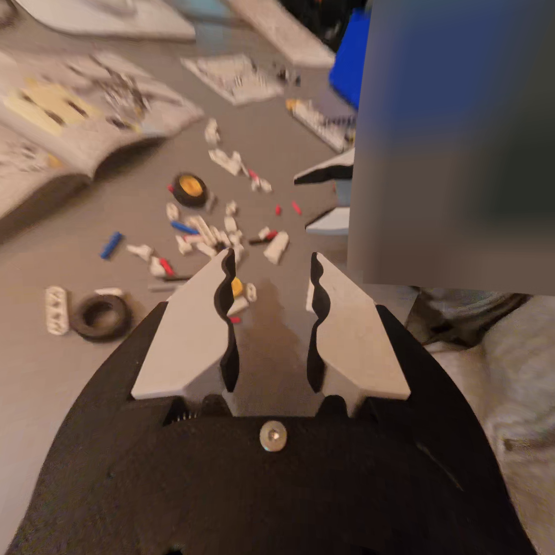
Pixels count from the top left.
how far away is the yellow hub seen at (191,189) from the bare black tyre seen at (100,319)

roughly 132 mm

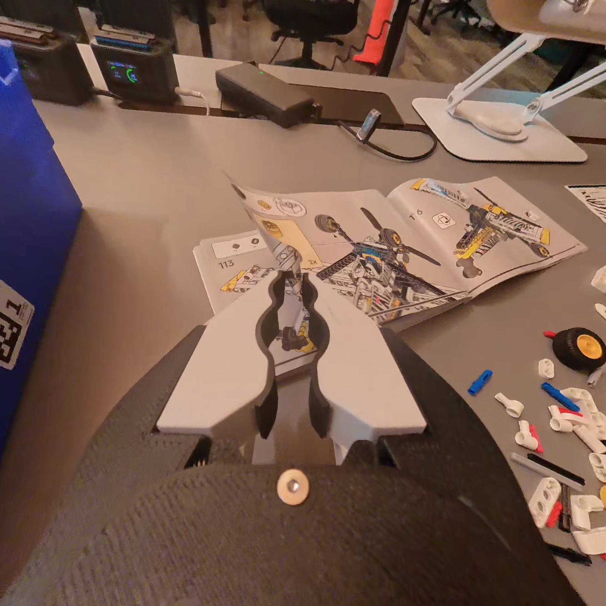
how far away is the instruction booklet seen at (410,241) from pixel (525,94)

roughly 534 mm

